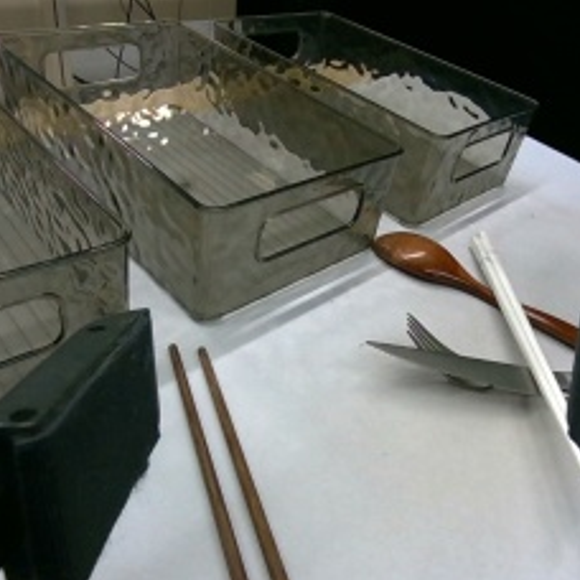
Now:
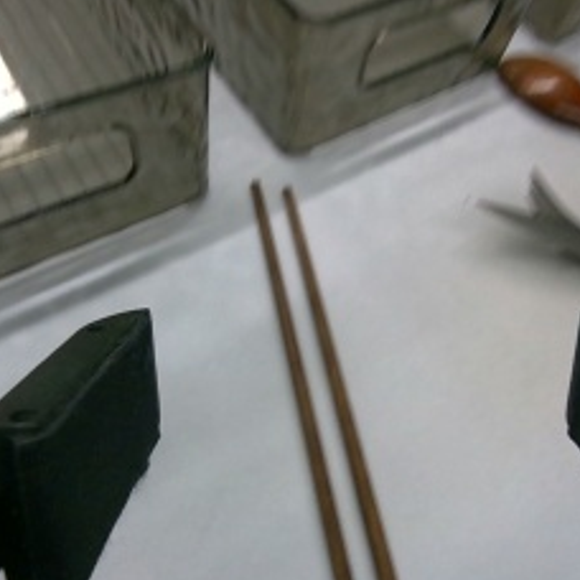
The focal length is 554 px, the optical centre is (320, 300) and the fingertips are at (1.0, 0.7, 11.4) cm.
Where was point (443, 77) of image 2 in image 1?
[329, 252]
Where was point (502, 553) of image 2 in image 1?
out of view
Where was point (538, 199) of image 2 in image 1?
[416, 337]
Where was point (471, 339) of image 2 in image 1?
[379, 461]
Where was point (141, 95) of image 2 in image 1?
[67, 267]
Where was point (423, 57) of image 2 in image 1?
[309, 236]
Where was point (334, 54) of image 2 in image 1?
[232, 235]
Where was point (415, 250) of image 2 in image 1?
[320, 390]
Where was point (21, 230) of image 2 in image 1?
out of view
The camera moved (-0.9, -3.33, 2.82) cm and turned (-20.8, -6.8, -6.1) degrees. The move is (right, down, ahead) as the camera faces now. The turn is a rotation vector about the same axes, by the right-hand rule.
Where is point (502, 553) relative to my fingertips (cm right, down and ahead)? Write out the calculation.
Same point in image 1: out of view, so can't triangulate
Depth ~ 20.2 cm
Right of the camera = (x - centre x) * depth / focal length = (502 - 320) * 20.2 / 554 = 6.6 cm
Down from the camera = (y - centre y) * depth / focal length = (553 - 300) * 20.2 / 554 = 9.2 cm
From the fingertips = (right, down, depth) - fingertips = (6.6, 9.2, 20.2) - (1.0, 0.7, 11.4) = (5.6, 8.5, 8.8) cm
Between the fingers? no
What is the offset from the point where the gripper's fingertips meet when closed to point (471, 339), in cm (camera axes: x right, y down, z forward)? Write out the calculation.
Same point in image 1: (379, 461)
Lens distortion: small
With the camera's turn undone = (379, 461) rotated by (20.8, 6.8, 6.1) degrees = (437, 265)
Shift in y = 265 - 339 = -74 px
Pixels from centre = 265 - 300 = -35 px
Depth = (focal length * move down - pixels from centre * move ahead) / shift = (554 * (-3.33) - (-35) * 2.82) / (-74) = (-1844.82 - (-98.7)) / (-74) = -1746.12 / (-74) = 23.6 cm
Right of the camera = (x - centre x) * depth / focal length = (471 - 320) * 23.6 / 554 = 6.4 cm
Down from the camera = (y - centre y) * depth / focal length = (339 - 300) * 23.6 / 554 = 1.7 cm
From the fingertips = (right, down, depth) - fingertips = (6.4, 1.7, 23.6) - (1.0, 0.7, 11.4) = (5.4, 1.0, 12.2) cm
Between the fingers? no
